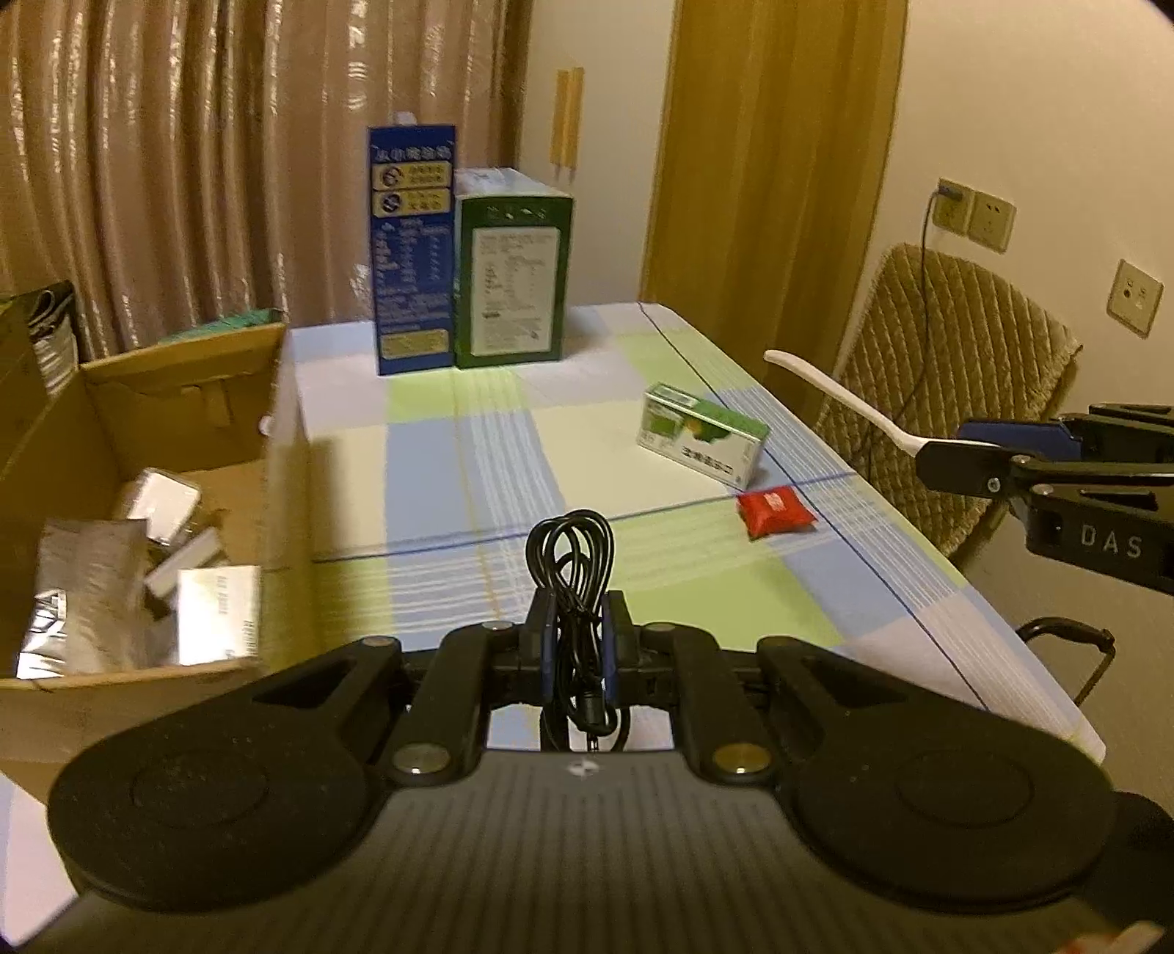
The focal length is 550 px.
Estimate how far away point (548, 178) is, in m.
1.15
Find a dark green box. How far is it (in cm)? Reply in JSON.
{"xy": [512, 279], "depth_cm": 57.6}
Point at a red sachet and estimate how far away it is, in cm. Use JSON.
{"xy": [775, 512], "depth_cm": 43.5}
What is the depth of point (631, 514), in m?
0.45
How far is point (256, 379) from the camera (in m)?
0.40
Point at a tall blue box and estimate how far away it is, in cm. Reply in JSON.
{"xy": [412, 249], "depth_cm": 52.3}
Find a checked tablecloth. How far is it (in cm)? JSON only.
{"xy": [441, 470], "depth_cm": 47.1}
